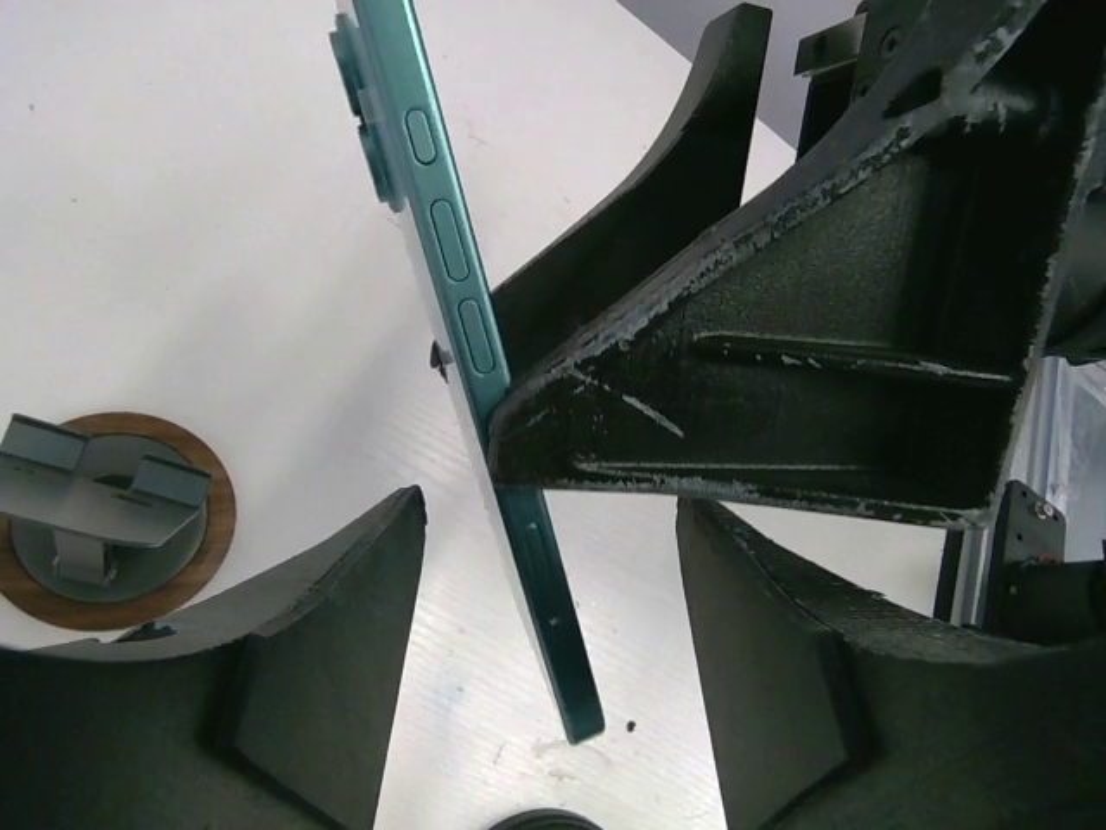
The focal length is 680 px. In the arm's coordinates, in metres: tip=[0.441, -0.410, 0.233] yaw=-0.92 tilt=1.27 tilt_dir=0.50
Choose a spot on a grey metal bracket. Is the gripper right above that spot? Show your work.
Grey metal bracket: at (170, 488)
Where the gripper would land: (549, 503)
Gap right in the image ≈ -0.087 m
Gap up in the image ≈ 0.028 m
Image right, in the arm's axes = (cos(yaw), sin(yaw)) = (cos(-0.92), sin(-0.92)) = (0.606, -0.796)
Image up, in the arm's axes = (-sin(yaw), cos(yaw)) = (0.796, 0.606)
Move = gap right × image right + gap up × image up = -0.087 × (0.606, -0.796) + 0.028 × (0.796, 0.606) = (-0.030, 0.086) m
New position = tip + move = (0.441, -0.410) + (-0.030, 0.086) = (0.411, -0.324) m
Distance to move = √((-0.030)² + 0.086²) = 0.091 m
Lined up (within 0.02 m)? 0.091 ≥ 0.02, so no
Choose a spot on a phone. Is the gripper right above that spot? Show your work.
Phone: at (374, 38)
Where the gripper would land: (549, 503)
Gap right in the image ≈ -0.055 m
Gap up in the image ≈ 0.042 m
Image right, in the arm's axes = (cos(yaw), sin(yaw)) = (cos(-0.92), sin(-0.92)) = (0.606, -0.796)
Image up, in the arm's axes = (-sin(yaw), cos(yaw)) = (0.796, 0.606)
Move = gap right × image right + gap up × image up = -0.055 × (0.606, -0.796) + 0.042 × (0.796, 0.606) = (0.000, 0.069) m
New position = tip + move = (0.441, -0.410) + (0.000, 0.069) = (0.441, -0.341) m
Distance to move = √(0.000² + 0.069²) = 0.069 m
Lined up (within 0.02 m)? 0.069 ≥ 0.02, so no
